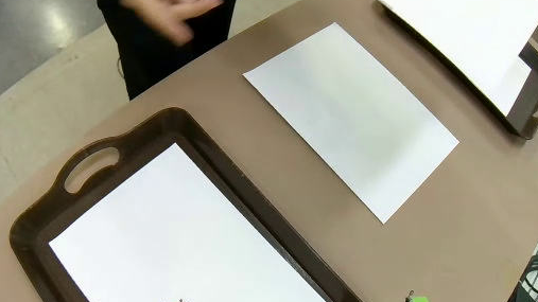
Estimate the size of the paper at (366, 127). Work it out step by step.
Physical size ≈ 29.1 cm
Endpoints: (288, 50), (421, 182)
Apparent size = √((421 − 288)² + (182 − 50)²) = 187 px
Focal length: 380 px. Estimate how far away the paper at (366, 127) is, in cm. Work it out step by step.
Distance from the camera = focal length × physical size ÷ apparent size = 380 × 29.1 ÷ 187 = 59.1 cm
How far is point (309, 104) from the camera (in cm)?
55.3
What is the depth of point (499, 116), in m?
0.609
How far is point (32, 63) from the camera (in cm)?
145.9
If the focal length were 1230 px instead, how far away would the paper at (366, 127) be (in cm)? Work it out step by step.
Distance from the camera = focal length × physical size ÷ apparent size = 1230 × 29.1 ÷ 187 = 191.4 cm
